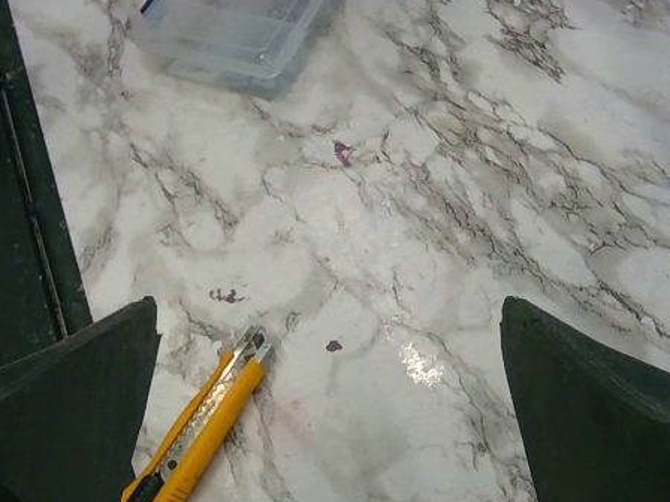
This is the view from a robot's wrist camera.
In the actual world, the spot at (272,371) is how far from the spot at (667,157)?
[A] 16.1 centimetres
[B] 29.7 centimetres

[B] 29.7 centimetres

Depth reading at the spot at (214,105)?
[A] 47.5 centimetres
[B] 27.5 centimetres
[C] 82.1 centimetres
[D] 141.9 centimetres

[A] 47.5 centimetres

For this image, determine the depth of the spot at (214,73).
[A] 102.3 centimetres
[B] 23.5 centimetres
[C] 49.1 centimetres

[C] 49.1 centimetres

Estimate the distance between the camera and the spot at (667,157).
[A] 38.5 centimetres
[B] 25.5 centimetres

[A] 38.5 centimetres

